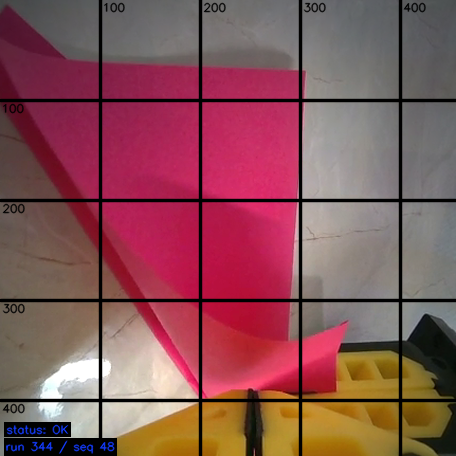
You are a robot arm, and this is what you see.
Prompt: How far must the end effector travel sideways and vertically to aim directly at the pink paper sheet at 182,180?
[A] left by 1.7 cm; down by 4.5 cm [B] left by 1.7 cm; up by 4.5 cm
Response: B

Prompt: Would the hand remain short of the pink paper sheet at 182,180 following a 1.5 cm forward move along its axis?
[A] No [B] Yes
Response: B

